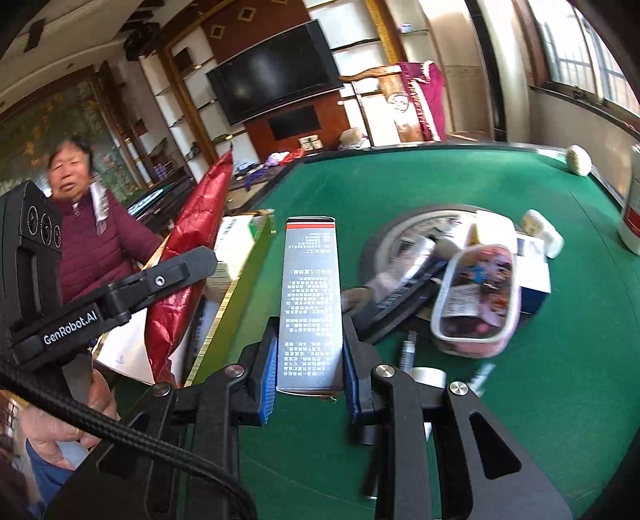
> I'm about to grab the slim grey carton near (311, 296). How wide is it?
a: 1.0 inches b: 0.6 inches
a
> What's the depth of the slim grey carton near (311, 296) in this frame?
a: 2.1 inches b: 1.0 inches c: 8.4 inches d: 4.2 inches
d
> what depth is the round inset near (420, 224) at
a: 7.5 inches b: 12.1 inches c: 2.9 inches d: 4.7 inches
b
